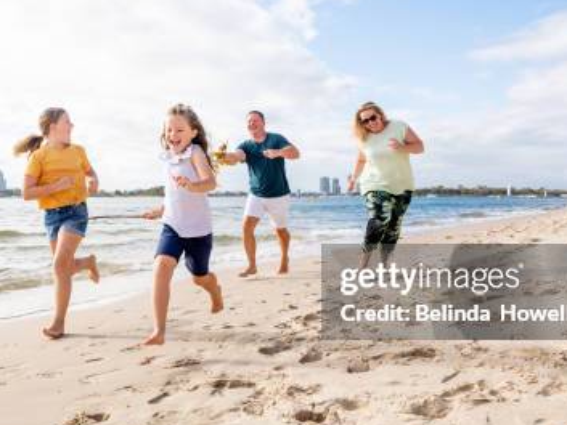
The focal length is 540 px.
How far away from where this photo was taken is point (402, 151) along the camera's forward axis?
238 inches

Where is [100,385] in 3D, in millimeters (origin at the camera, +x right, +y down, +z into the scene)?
(-1183, 1115, 3447)

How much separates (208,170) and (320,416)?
7.14ft

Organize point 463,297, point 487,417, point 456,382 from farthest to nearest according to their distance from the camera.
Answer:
point 463,297 > point 456,382 > point 487,417

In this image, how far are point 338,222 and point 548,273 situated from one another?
22755 millimetres

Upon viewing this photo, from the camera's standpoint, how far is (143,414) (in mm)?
2947

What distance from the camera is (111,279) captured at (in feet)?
29.2

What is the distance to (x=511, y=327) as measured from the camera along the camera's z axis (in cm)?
417

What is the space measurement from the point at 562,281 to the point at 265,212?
146 inches

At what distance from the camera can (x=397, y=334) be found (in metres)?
4.25

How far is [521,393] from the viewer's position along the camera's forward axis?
2889mm

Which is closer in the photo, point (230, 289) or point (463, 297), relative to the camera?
point (463, 297)

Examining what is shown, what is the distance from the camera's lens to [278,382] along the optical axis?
10.9 feet

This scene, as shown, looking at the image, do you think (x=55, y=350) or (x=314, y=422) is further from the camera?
(x=55, y=350)

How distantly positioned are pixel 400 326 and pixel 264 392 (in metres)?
1.67

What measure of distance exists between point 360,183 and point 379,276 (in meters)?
1.12

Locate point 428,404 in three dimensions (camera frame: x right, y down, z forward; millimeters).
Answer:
(713, 962, 2849)

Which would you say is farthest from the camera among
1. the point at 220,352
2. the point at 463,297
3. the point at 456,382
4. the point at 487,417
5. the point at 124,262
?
the point at 124,262

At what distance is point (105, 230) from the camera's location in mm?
21112

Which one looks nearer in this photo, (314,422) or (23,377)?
(314,422)

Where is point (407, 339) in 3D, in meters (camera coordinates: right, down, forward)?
(0.89, 0.92, 4.09)

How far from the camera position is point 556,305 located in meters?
4.61

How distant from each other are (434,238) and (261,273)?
8.21m
